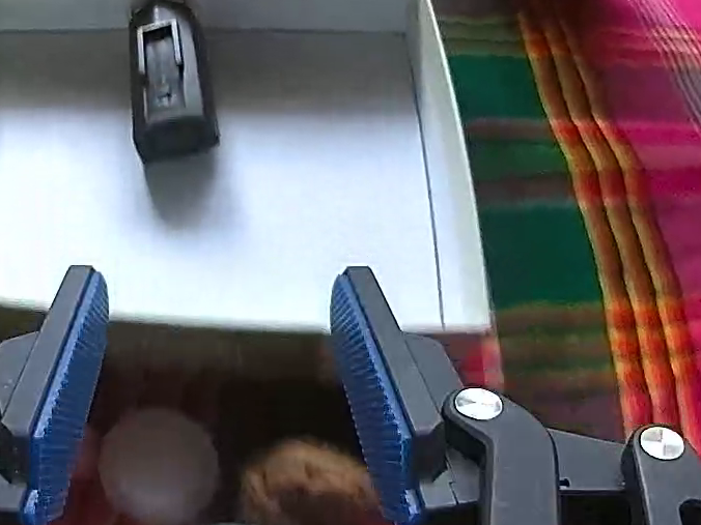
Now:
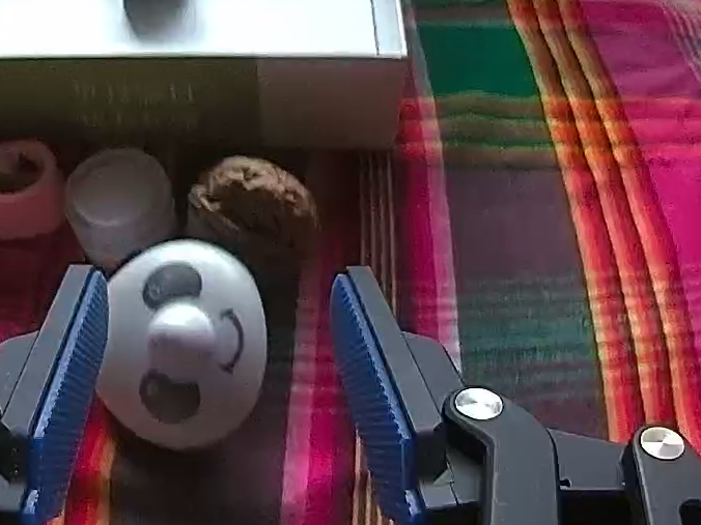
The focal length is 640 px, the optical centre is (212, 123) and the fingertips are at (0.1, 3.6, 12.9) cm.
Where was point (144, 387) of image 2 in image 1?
out of view
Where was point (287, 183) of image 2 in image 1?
[352, 476]
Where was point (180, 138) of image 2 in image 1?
[221, 375]
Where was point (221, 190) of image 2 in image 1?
[281, 488]
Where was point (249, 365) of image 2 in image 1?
out of view
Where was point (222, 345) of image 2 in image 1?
out of view
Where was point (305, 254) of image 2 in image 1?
out of view
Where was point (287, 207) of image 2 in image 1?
[352, 504]
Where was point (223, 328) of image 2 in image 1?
out of view
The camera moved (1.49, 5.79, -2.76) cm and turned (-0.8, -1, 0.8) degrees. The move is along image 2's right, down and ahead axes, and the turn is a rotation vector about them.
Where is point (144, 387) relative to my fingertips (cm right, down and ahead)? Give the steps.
Match in image 1: out of view, so can't triangulate
Depth ≈ 12.1 cm
Right of the camera ≈ -1.4 cm
Down from the camera ≈ 5.4 cm
Offset = (right, down, depth) - fingertips = (-1.4, 5.4, 12.1) - (0.1, 3.6, 12.9) = (-1.5, 1.8, -0.8) cm
Between the fingers? maybe
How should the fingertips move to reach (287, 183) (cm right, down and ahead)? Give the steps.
Match in image 1: (352, 476)
Lens distortion: too large to triangulate
Depth ≈ 14.2 cm
Right of the camera = (x - centre x) × depth / focal length = (287 - 212) × 14.2 / 640 = 1.7 cm
Down from the camera = (y - centre y) × depth / focal length = (183 - 123) × 14.2 / 640 = 1.3 cm
Offset = (right, down, depth) - fingertips = (1.7, 1.3, 14.2) - (0.1, 3.6, 12.9) = (1.6, -2.3, 1.3) cm
Between the fingers? no
